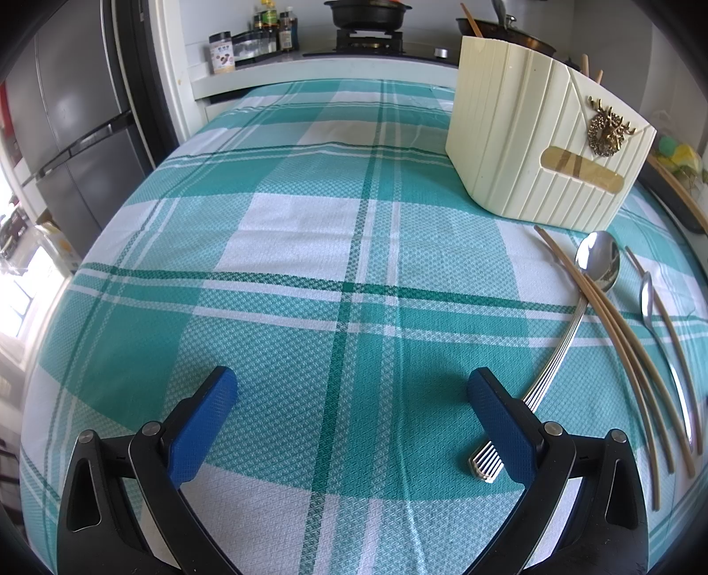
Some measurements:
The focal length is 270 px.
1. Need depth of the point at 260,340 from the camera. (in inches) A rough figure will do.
5 in.
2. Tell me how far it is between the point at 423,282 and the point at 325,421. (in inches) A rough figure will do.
3 in.
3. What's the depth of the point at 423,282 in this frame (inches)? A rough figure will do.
6 in.
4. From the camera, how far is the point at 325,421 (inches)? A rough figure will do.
4 in.
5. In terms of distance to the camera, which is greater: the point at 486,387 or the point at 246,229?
The point at 246,229.
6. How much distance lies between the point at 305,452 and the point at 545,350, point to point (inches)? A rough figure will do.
5 in.
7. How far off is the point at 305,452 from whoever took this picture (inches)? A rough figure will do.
4 in.
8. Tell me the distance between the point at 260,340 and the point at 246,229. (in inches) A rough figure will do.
3 in.
